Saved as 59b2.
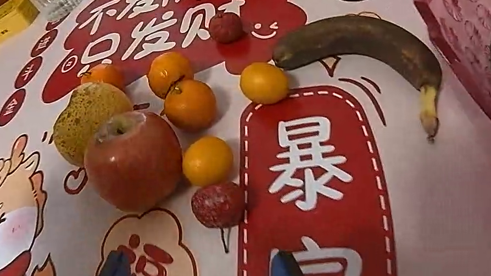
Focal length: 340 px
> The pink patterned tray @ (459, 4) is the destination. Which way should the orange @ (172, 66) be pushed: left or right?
Right
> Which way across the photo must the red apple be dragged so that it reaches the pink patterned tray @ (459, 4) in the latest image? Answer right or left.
Right
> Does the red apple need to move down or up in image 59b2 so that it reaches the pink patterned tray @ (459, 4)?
Up
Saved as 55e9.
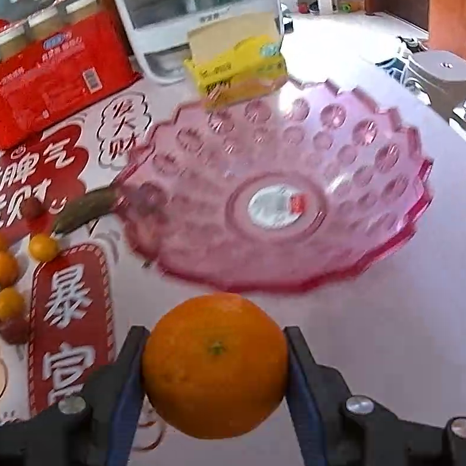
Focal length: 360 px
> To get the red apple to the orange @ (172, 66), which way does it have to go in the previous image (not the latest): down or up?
Up
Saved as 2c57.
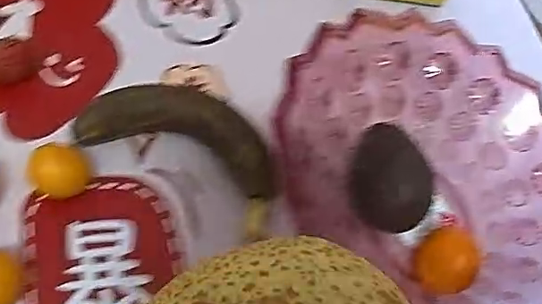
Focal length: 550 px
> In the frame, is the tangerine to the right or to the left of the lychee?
Right
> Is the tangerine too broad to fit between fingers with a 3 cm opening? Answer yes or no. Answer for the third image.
Yes
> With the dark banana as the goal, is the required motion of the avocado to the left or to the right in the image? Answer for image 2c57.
Left
